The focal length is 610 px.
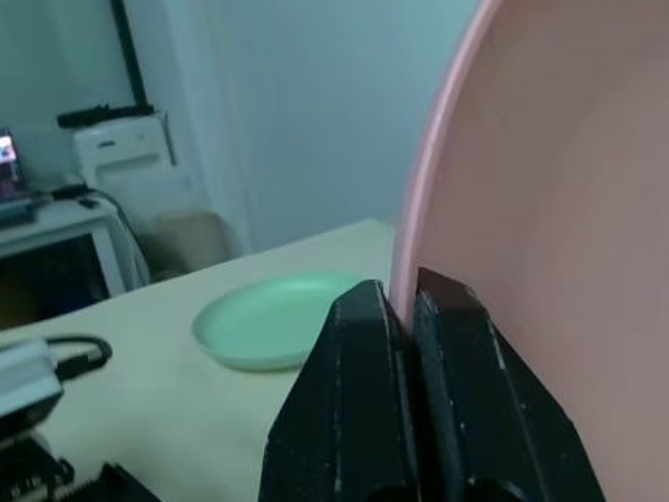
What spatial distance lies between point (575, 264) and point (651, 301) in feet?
0.069

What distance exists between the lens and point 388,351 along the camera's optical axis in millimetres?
71

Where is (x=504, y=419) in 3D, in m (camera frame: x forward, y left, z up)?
(0.064, -0.018, -0.018)

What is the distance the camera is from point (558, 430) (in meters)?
0.064

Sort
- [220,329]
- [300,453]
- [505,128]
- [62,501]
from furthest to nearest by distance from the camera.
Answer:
[220,329], [62,501], [505,128], [300,453]

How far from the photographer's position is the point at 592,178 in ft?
0.384

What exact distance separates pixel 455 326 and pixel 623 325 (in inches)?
2.50

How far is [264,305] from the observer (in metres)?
0.707

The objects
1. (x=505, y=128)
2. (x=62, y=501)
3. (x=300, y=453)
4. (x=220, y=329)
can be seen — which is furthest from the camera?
(x=220, y=329)

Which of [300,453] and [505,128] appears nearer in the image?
[300,453]

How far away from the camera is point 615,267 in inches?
4.70

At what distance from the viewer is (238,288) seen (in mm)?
718

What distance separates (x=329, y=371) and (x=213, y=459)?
407 millimetres

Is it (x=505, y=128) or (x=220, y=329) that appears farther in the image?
(x=220, y=329)

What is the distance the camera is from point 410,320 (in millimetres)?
82

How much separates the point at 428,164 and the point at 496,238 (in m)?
0.030

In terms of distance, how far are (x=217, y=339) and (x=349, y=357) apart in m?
0.597

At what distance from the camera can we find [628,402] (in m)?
0.122

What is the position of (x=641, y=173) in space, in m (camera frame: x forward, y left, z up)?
(0.121, -0.061, 0.015)

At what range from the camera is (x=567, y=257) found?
11.6cm

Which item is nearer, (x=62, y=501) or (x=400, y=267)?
(x=400, y=267)

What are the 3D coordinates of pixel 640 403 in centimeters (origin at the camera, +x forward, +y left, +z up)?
(12.3, -6.3, -3.1)

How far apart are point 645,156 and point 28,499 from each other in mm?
301
